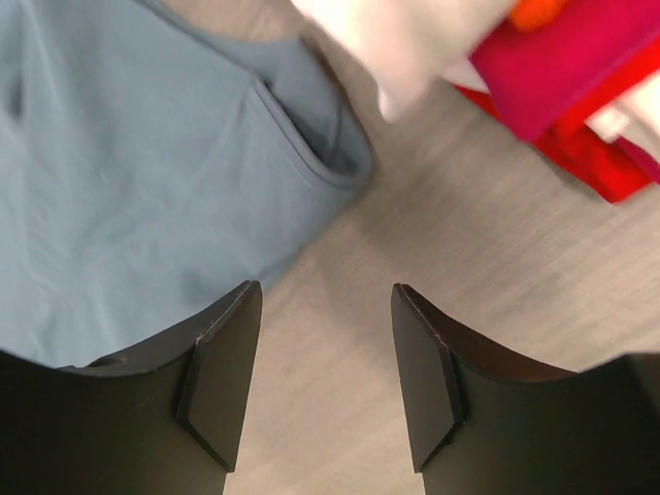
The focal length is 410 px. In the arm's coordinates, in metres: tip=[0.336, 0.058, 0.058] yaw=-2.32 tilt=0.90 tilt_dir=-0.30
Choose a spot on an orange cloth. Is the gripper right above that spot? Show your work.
Orange cloth: pixel (523, 20)
Spot straight below the gripper: (372, 278)
Gap right in the image ~ 0.067 m
Gap up in the image ~ 0.061 m
Image right, in the arm's axes = (cos(yaw), sin(yaw)) = (cos(-2.32), sin(-2.32)) = (-0.681, -0.732)
Image up, in the arm's axes = (-sin(yaw), cos(yaw)) = (0.732, -0.681)
Move = gap right * image right + gap up * image up = 0.067 * (-0.681, -0.732) + 0.061 * (0.732, -0.681) = (-0.001, -0.091) m
Goal = tip + move = (0.336, 0.058) + (-0.001, -0.091) = (0.335, -0.033) m
Length of the move = sqrt((-0.001)**2 + (-0.091)**2) = 0.091 m
Lined up (within 0.02 m)? 0.091 >= 0.02, so no
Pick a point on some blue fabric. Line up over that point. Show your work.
Blue fabric: pixel (175, 157)
Spot straight below the gripper: (372, 278)
Gap right in the image ~ -0.123 m
Gap up in the image ~ 0.062 m
Image right, in the arm's axes = (cos(yaw), sin(yaw)) = (cos(-2.32), sin(-2.32)) = (-0.681, -0.732)
Image up, in the arm's axes = (-sin(yaw), cos(yaw)) = (0.732, -0.681)
Move = gap right * image right + gap up * image up = -0.123 * (-0.681, -0.732) + 0.062 * (0.732, -0.681) = (0.129, 0.048) m
Goal = tip + move = (0.336, 0.058) + (0.129, 0.048) = (0.465, 0.106) m
Length of the move = sqrt(0.129**2 + 0.048**2) = 0.138 m
Lined up before the move (within 0.02 m)? 0.138 >= 0.02, so no
